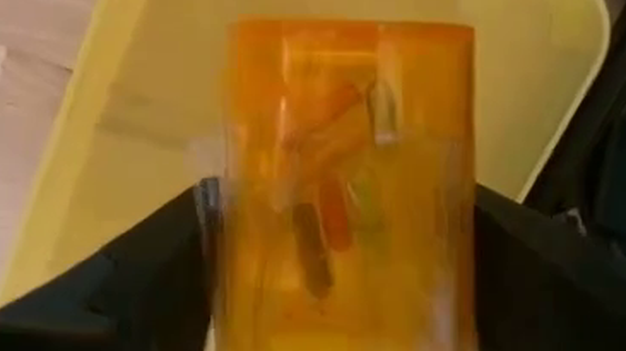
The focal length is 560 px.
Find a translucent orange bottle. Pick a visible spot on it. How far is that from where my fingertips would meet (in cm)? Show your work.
Where the fingertips would meet: pixel (344, 199), depth ≈ 10.9 cm
Translucent orange bottle: pixel (348, 189), depth ≈ 8.7 cm
Forward = object depth - fingertip depth = 8.7 - 10.9 = -2.2 cm
Right of the fingertips ≈ -0.2 cm
Down from the fingertips ≈ -0.5 cm
Straight-line distance = √(forward² + right² + down²) = √((-2.2)² + (-0.2)² + (-0.5)²) = 2.3 cm
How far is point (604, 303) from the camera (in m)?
0.06
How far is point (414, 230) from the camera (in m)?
0.09
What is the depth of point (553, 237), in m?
0.08
